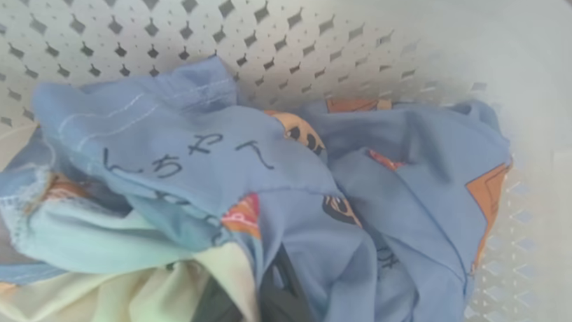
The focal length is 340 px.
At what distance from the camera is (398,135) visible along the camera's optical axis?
0.517 feet

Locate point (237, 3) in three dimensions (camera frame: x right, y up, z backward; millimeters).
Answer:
(-17, 54, -126)

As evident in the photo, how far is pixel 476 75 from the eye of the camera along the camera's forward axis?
0.516 ft

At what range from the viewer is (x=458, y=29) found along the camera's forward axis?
5.56 inches

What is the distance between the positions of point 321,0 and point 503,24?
0.069m

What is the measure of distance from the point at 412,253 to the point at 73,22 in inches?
5.85

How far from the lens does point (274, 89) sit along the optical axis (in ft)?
0.595

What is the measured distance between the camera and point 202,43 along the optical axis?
14.3 cm

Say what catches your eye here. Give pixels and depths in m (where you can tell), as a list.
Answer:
- basket [551,99]: 0.146 m
- clothes [236,169]

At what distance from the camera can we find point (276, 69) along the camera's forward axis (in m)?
0.166

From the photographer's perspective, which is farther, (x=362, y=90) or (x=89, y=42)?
(x=362, y=90)

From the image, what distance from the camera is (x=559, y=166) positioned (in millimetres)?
148

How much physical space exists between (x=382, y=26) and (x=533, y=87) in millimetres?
67

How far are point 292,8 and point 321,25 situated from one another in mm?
16

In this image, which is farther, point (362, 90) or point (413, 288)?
point (362, 90)

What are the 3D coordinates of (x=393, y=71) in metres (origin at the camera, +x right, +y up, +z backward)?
(0.049, 0.040, -0.167)

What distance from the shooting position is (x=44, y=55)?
130 millimetres
